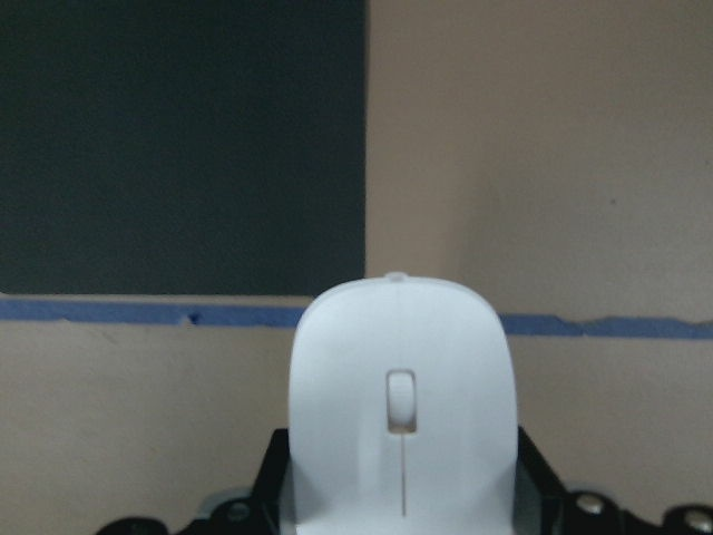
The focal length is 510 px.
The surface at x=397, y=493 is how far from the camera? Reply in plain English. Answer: The estimated depth of the surface at x=397, y=493 from the camera is 0.132 m.
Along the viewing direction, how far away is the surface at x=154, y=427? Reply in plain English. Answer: From the viewpoint of this photo, the surface at x=154, y=427 is 0.238 m away.
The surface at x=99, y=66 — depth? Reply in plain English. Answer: The estimated depth of the surface at x=99, y=66 from the camera is 0.197 m.
